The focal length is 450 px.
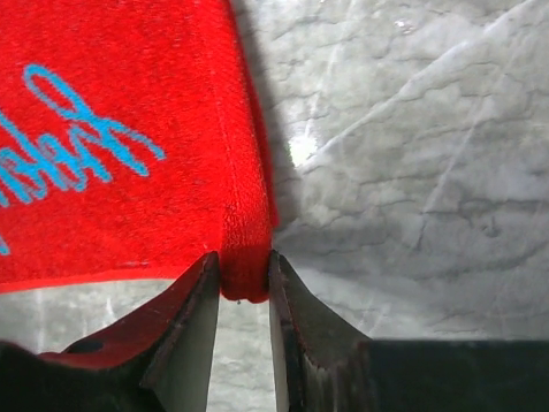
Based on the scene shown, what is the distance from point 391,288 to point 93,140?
11.7 cm

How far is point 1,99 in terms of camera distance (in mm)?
173

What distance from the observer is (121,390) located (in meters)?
0.05

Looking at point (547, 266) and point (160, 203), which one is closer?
point (547, 266)

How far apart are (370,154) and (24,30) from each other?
0.13 m

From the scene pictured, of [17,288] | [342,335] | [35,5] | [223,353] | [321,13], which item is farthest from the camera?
[17,288]

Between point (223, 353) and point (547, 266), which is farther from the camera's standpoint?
point (223, 353)

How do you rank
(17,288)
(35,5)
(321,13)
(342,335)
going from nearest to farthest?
(342,335)
(321,13)
(35,5)
(17,288)

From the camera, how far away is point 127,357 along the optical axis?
0.07 meters

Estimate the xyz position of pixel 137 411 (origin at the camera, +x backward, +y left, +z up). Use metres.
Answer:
(-0.062, 0.019, -0.029)

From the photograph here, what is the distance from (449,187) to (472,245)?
0.062 ft

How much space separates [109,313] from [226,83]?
5.19 inches

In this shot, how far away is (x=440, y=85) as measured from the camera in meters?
0.12

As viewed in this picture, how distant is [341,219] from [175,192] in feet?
0.19

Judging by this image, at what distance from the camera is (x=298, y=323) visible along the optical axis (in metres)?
0.09

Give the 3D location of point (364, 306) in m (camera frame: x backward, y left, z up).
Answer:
(-0.153, -0.030, -0.034)

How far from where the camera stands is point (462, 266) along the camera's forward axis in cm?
13.4

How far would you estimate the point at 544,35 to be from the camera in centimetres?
10.5

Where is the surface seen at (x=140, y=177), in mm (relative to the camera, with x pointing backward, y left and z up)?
(-162, 48, 10)

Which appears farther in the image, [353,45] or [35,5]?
[35,5]

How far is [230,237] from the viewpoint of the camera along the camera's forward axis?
15.2 cm

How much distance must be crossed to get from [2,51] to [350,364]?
0.18 m

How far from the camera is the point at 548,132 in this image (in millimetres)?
112
